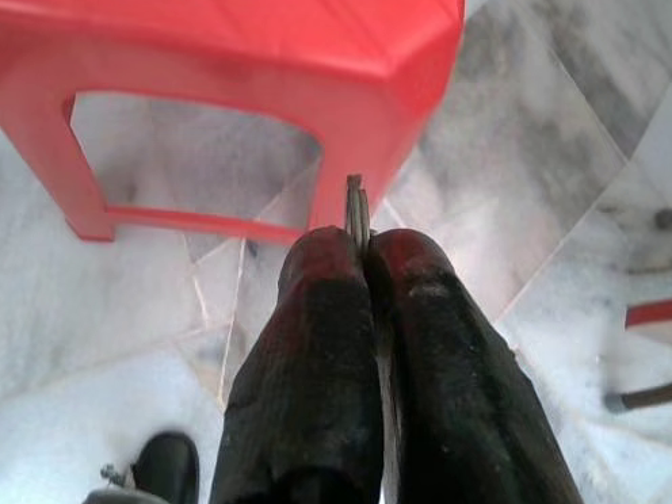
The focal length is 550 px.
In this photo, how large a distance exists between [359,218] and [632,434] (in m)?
0.80

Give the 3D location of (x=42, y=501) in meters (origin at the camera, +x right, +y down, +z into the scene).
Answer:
(-0.322, 0.274, 0.602)

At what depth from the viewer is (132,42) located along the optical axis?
0.24 meters

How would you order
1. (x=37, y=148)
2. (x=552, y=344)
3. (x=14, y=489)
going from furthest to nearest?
1. (x=552, y=344)
2. (x=14, y=489)
3. (x=37, y=148)

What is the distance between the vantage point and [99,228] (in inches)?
22.73

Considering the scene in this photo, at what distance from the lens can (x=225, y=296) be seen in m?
0.67

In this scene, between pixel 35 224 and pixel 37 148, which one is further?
pixel 35 224

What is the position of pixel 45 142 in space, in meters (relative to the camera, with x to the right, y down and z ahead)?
(-0.195, -0.073, 0.358)

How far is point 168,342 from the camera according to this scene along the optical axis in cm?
64.9

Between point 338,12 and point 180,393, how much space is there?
0.51m

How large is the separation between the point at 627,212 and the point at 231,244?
578 millimetres

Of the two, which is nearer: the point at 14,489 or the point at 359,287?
the point at 359,287

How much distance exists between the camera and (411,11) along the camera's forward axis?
272 millimetres

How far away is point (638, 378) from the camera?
2.525ft

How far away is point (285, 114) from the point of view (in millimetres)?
276

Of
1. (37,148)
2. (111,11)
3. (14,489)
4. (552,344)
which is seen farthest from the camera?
(552,344)

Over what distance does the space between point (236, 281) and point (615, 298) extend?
530 millimetres

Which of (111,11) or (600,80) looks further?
(600,80)

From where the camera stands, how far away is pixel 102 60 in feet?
0.81

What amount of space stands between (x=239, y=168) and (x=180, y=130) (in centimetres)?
8.7

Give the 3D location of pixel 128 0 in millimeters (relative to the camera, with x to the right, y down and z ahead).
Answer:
(-96, -116, 243)

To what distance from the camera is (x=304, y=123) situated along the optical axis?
286 millimetres

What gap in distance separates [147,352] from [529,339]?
49.2 centimetres
